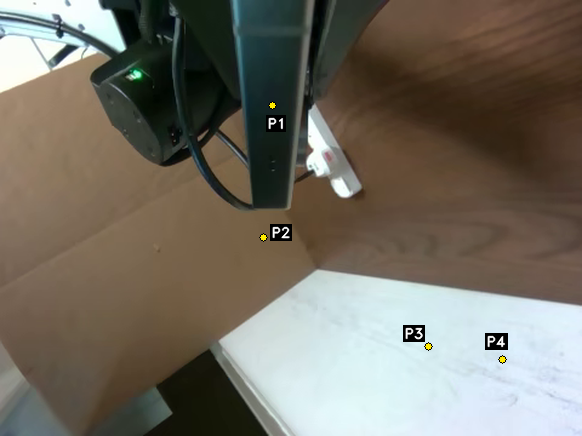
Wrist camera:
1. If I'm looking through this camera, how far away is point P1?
It's 78 millimeters away.
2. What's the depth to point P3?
Around 576 millimeters.
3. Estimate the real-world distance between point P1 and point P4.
Approximately 514 millimeters.
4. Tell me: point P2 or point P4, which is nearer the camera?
point P4
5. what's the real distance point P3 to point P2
Roughly 621 millimeters.
